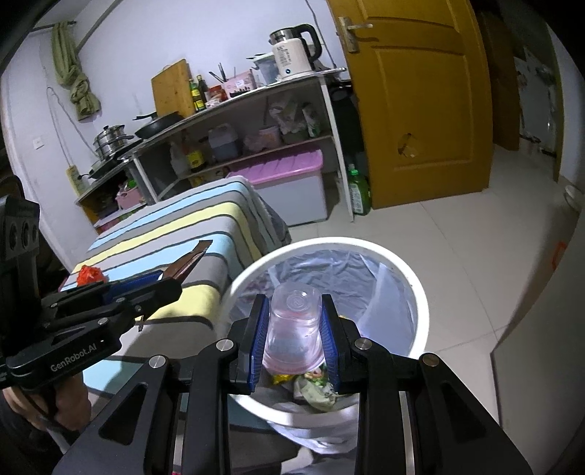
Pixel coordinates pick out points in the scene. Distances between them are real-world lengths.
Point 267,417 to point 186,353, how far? 3.7 inches
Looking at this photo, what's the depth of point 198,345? 7.2 inches
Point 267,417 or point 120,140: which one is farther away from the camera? Point 120,140
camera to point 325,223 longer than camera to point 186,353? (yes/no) Yes
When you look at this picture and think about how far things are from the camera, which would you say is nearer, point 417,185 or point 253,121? Point 417,185
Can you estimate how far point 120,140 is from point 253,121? 35.2 inches
